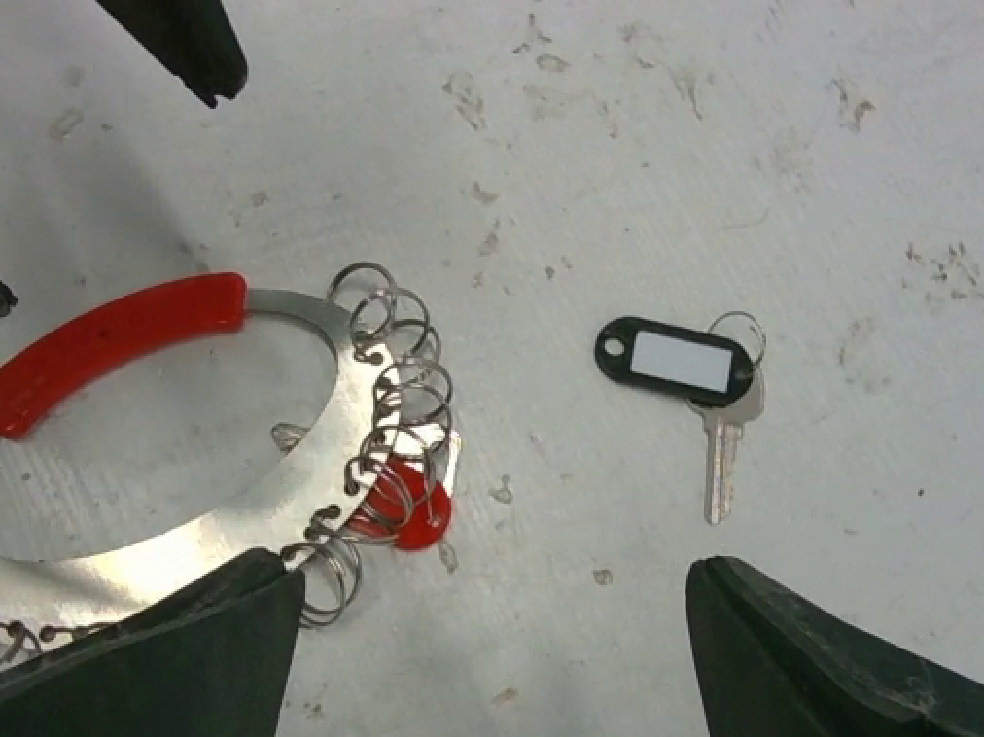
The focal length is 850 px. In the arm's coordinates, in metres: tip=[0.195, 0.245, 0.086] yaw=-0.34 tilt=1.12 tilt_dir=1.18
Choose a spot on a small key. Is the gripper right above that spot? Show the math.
Small key: at (722, 419)
Going straight down, the gripper lands at: (463, 609)
Offset right in the picture ≈ 0.077 m
Offset up in the picture ≈ 0.058 m
Picture right, in the arm's axes = (cos(yaw), sin(yaw)) = (cos(-0.34), sin(-0.34)) = (0.943, -0.333)
Picture up, in the arm's axes = (-sin(yaw), cos(yaw)) = (0.333, 0.943)
Move = offset right × picture right + offset up × picture up = 0.077 × (0.943, -0.333) + 0.058 × (0.333, 0.943) = (0.092, 0.029) m
New position = tip + move = (0.195, 0.245) + (0.092, 0.029) = (0.287, 0.274) m
Length of the move = √(0.092² + 0.029²) = 0.096 m
Lined up (within 0.02 m)? 0.096 ≥ 0.02, so no
